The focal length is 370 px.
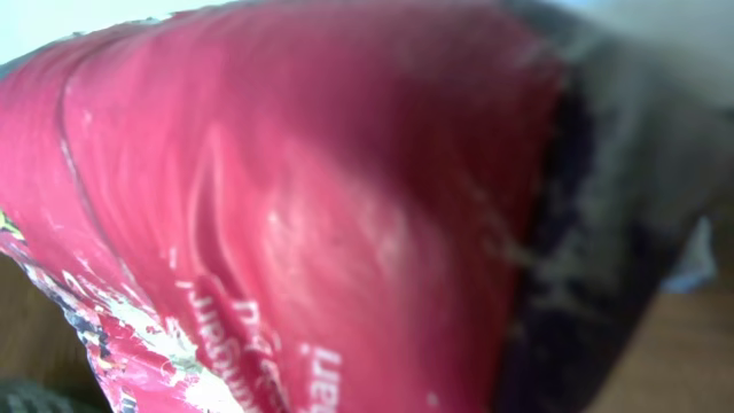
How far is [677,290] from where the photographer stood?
226mm

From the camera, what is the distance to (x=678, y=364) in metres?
0.214

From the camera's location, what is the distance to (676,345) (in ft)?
0.714

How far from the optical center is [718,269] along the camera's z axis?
0.221 metres

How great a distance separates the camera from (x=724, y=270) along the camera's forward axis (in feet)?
0.719

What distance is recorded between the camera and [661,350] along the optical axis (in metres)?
0.220

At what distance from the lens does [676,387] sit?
0.211 m
